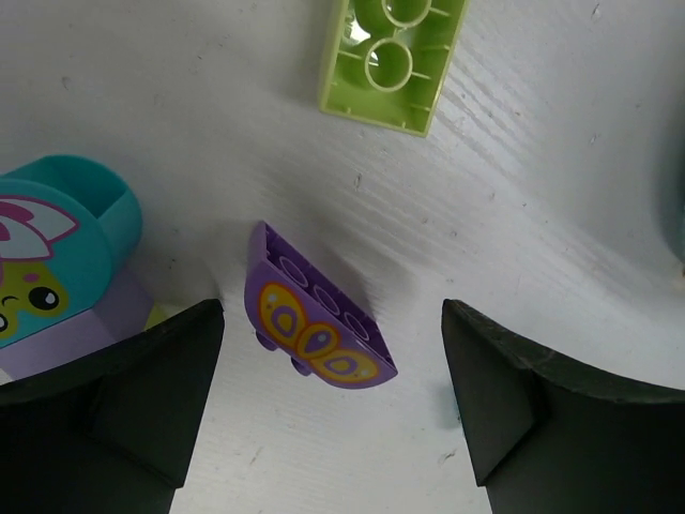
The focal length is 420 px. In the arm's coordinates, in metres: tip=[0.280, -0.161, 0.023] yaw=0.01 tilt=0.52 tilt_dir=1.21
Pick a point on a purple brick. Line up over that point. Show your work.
Purple brick: pixel (317, 321)
Where the gripper would land: (329, 308)
Gap right in the picture ≈ -0.006 m
Gap up in the picture ≈ 0.006 m (measured parallel to the ground, though from here the point appears below the landing spot)
Picture right, in the arm's axes = (cos(yaw), sin(yaw)) = (cos(0.01), sin(0.01)) = (1.000, 0.010)
Picture up, in the arm's axes = (-sin(yaw), cos(yaw)) = (-0.010, 1.000)
Move = gap right · picture right + gap up · picture up = -0.006 · (1.000, 0.010) + 0.006 · (-0.010, 1.000) = (-0.006, 0.006) m
Target = tip + move = (0.280, -0.161) + (-0.006, 0.006) = (0.274, -0.155) m
Length of the move = √((-0.006)² + 0.006²) = 0.008 m
Lined up already (within 0.02 m)? 0.008 < 0.02, so yes
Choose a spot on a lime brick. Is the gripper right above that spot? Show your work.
Lime brick: pixel (392, 56)
Where the gripper would land: (329, 308)
Gap right in the picture ≈ 0.018 m
Gap up in the picture ≈ 0.080 m
Picture right, in the arm's axes = (cos(yaw), sin(yaw)) = (cos(0.01), sin(0.01)) = (1.000, 0.010)
Picture up, in the arm's axes = (-sin(yaw), cos(yaw)) = (-0.010, 1.000)
Move = gap right · picture right + gap up · picture up = 0.018 · (1.000, 0.010) + 0.080 · (-0.010, 1.000) = (0.017, 0.080) m
Target = tip + move = (0.280, -0.161) + (0.017, 0.080) = (0.297, -0.081) m
Length of the move = √(0.017² + 0.080²) = 0.082 m
Lined up (within 0.02 m)? 0.082 ≥ 0.02, so no
